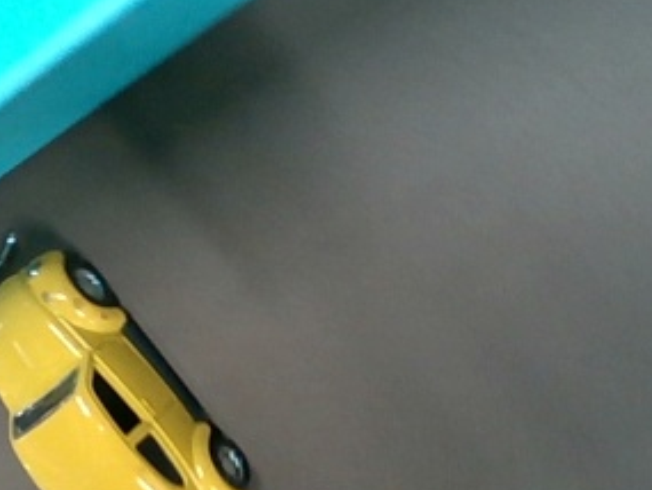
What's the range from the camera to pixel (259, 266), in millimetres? 256 millimeters
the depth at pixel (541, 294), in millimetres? 242 millimeters
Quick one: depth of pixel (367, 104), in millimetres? 240 millimeters
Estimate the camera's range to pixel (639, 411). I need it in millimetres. 244 millimeters
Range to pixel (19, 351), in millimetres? 249 millimeters
